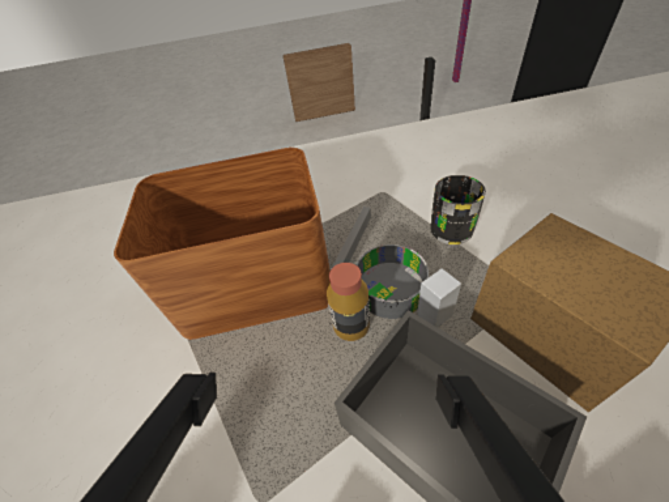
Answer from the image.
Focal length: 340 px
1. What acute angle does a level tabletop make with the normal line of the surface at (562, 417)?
1°
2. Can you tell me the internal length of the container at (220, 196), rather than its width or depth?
7 inches
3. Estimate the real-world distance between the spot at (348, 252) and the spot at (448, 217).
5 inches
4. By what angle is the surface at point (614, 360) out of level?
90°
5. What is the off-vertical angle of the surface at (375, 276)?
90°
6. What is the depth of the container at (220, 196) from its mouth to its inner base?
5 inches
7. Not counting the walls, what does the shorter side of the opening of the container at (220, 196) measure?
5 inches
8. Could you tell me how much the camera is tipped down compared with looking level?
47°
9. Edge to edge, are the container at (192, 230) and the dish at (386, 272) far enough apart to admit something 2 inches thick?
nope
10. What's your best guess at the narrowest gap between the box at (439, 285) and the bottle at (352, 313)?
2 inches
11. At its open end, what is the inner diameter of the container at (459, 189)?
2 inches
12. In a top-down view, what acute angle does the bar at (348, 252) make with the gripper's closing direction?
68°
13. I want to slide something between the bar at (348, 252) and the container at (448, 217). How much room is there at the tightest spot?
3 inches
